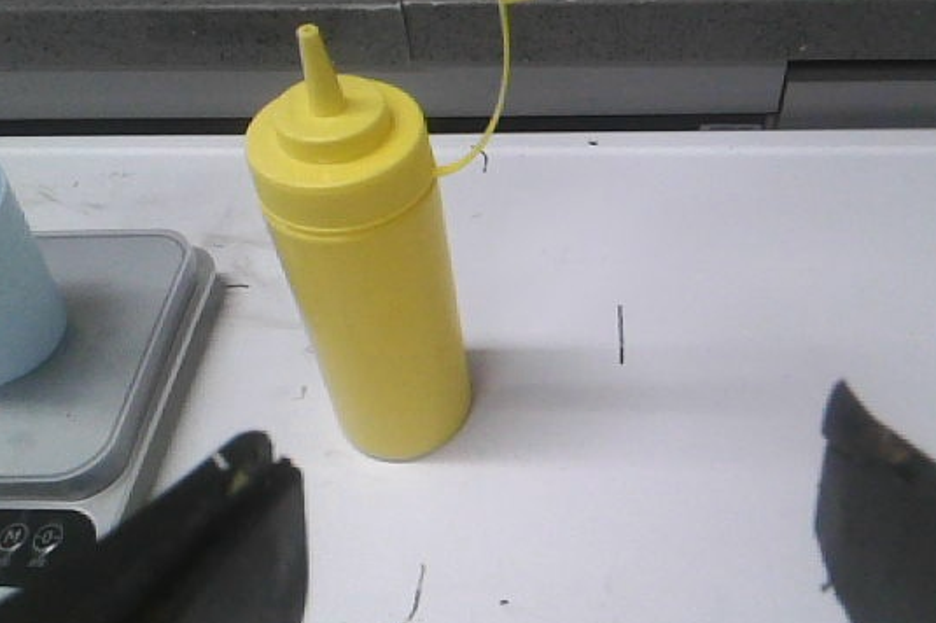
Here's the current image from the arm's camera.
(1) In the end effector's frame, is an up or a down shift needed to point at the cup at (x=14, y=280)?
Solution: down
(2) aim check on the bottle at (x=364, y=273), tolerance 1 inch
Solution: no
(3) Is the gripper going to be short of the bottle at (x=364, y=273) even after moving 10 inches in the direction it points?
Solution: no
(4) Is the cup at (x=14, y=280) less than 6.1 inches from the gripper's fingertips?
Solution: no
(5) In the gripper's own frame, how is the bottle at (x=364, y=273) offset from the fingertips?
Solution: 2.5 inches to the left, then 1.6 inches down, then 7.0 inches forward
